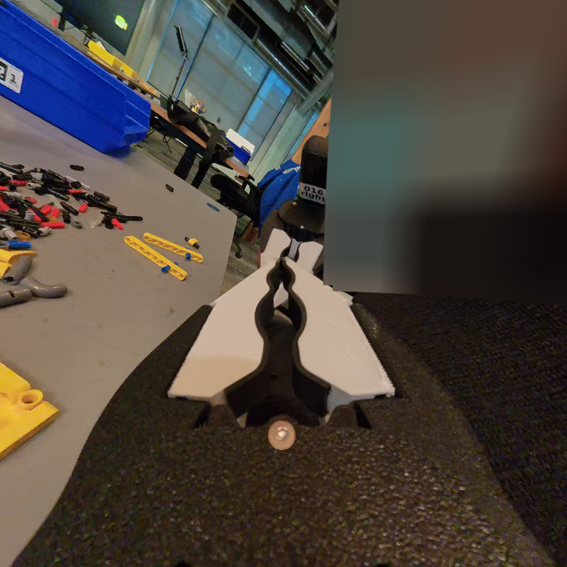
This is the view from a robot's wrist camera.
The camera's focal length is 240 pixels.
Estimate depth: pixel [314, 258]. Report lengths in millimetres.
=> Approximately 264 millimetres.
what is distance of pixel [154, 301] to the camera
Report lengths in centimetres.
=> It's roughly 20.5 centimetres from the lens.
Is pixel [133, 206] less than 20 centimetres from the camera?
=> No
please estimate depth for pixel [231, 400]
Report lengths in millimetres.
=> 66 millimetres or so.
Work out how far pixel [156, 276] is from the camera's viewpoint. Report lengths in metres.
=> Roughly 0.235 metres.
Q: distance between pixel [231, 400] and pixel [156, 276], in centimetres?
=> My estimate is 20.5 centimetres.
